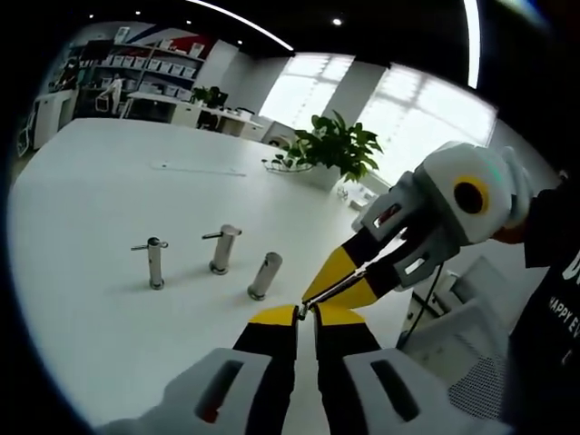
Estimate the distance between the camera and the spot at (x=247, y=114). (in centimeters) 336.4 centimeters
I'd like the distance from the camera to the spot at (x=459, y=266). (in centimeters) 155.3 centimeters
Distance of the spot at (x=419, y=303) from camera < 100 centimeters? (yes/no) no
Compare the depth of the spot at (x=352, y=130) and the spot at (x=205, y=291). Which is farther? the spot at (x=352, y=130)
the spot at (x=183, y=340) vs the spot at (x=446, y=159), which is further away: the spot at (x=183, y=340)
